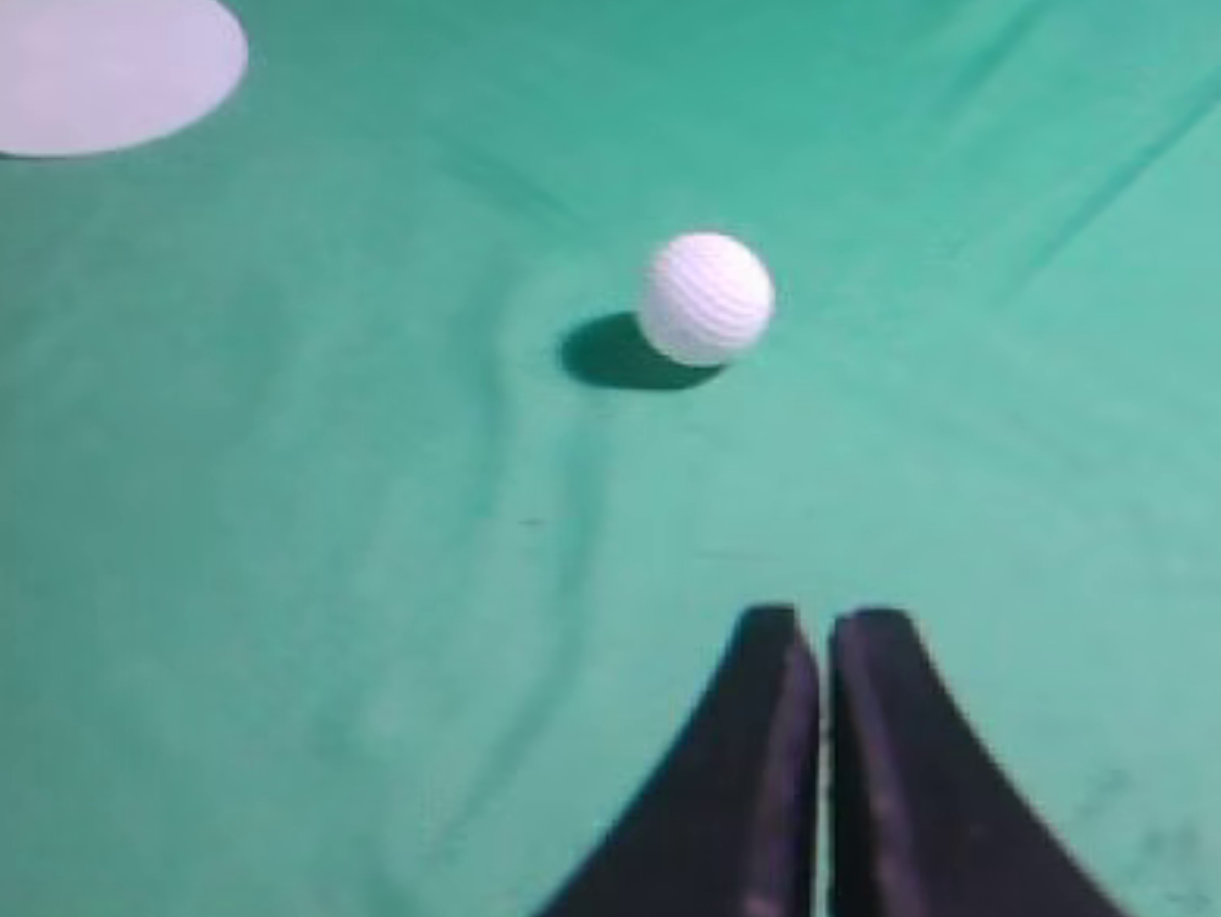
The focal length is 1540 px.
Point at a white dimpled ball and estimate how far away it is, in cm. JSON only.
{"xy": [710, 299], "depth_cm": 45.1}
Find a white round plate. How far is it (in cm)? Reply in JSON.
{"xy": [61, 64], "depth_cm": 60.5}
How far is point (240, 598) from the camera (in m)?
0.40
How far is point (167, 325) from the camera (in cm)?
49.0
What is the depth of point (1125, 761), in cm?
36.1
